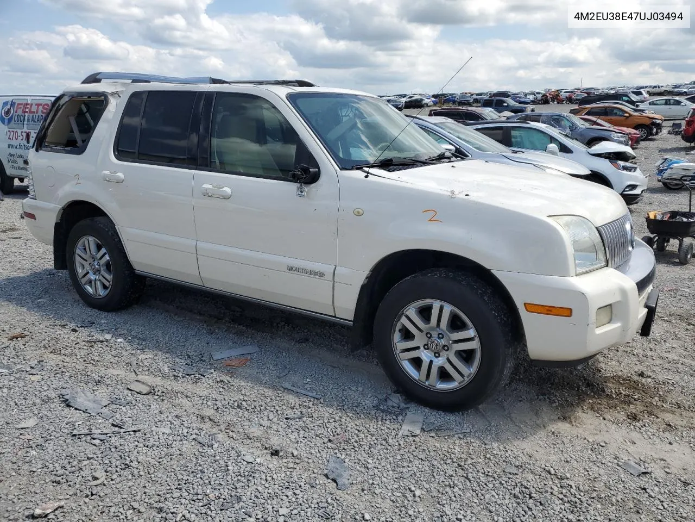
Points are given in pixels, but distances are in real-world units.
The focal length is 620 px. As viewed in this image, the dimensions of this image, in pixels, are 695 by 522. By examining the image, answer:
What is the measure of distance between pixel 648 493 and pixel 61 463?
2993mm

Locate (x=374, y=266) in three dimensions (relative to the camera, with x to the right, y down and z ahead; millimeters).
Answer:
(173, 36, 3904)

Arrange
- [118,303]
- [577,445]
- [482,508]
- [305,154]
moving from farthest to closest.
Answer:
[118,303], [305,154], [577,445], [482,508]

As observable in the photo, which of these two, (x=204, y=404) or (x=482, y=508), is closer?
(x=482, y=508)

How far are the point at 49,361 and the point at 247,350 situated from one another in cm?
145

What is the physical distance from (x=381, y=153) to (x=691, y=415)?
2.59 meters

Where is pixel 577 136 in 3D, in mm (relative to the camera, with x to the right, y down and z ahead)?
(7441, -4015, 20062)

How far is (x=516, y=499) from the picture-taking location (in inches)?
118

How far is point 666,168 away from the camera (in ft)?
39.9

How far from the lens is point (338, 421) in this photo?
374 cm

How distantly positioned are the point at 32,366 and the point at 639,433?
4.10m

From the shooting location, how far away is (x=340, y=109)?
455cm

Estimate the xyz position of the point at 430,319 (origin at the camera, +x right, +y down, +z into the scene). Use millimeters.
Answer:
(501, 351, 3730)

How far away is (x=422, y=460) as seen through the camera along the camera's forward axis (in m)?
3.33

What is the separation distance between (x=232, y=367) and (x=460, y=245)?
77.8 inches

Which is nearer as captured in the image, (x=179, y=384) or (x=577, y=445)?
(x=577, y=445)

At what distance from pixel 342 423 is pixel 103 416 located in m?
1.45

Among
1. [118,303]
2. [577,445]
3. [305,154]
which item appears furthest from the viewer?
[118,303]

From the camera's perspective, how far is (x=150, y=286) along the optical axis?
6.46 meters

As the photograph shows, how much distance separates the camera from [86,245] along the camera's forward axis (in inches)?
221

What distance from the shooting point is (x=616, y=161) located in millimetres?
12531

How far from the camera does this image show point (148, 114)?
507 cm

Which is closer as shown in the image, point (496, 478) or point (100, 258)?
point (496, 478)
